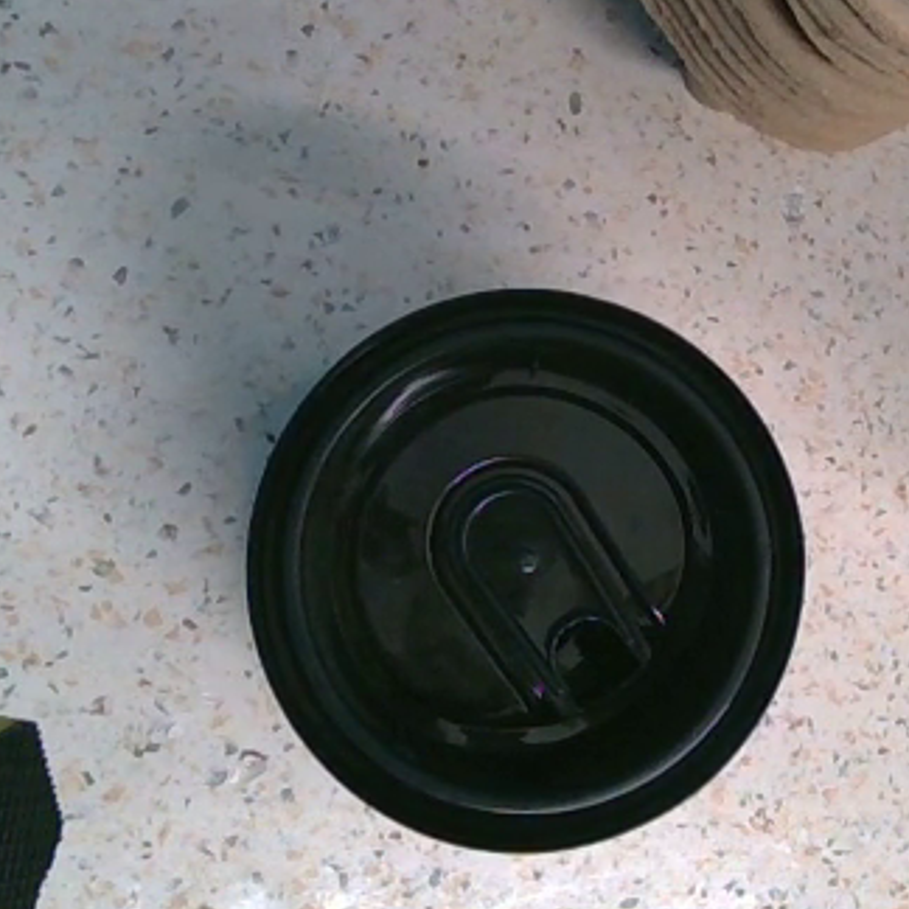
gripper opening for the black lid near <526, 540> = 4 inches
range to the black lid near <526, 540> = 8 inches
